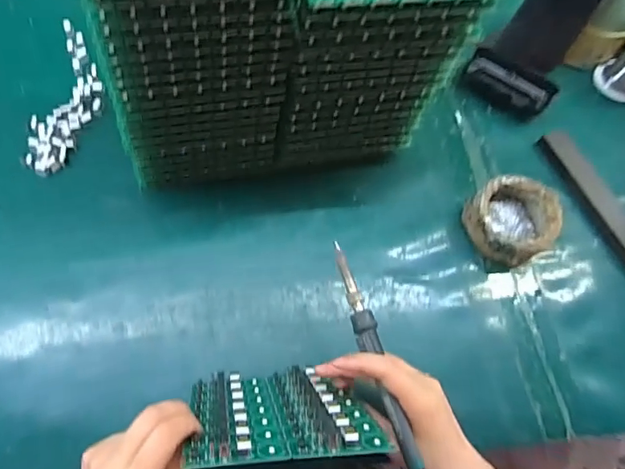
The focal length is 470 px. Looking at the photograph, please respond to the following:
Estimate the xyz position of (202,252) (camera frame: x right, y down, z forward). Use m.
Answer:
(-0.115, 0.019, 0.473)

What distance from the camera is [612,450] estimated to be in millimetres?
739

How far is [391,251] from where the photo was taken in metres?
0.514

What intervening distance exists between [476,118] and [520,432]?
355mm

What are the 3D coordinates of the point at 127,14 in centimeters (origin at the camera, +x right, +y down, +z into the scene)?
(-13.4, -15.7, 32.2)

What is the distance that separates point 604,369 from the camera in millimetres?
485

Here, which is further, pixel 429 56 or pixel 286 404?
pixel 429 56

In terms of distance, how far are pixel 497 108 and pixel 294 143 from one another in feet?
0.906

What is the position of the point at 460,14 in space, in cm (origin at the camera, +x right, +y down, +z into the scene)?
(11.1, -16.9, 38.3)

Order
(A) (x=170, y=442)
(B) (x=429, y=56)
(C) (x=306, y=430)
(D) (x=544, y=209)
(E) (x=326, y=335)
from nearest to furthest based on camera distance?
(A) (x=170, y=442), (C) (x=306, y=430), (B) (x=429, y=56), (E) (x=326, y=335), (D) (x=544, y=209)

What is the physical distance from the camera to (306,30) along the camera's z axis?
36.0 centimetres

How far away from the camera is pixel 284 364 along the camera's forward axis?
1.443 ft

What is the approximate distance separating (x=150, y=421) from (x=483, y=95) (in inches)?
20.99

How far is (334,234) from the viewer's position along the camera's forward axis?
50.9 cm

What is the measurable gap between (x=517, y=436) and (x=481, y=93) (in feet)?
1.285

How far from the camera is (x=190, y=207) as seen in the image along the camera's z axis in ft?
1.625

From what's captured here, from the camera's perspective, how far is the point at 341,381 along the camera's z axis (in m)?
0.404

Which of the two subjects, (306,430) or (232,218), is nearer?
(306,430)

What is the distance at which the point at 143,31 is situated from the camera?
0.336 m

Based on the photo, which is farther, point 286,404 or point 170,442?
point 286,404

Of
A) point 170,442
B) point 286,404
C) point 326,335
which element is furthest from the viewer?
point 326,335

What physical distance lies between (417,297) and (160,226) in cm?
27.8

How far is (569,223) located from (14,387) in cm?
59.6
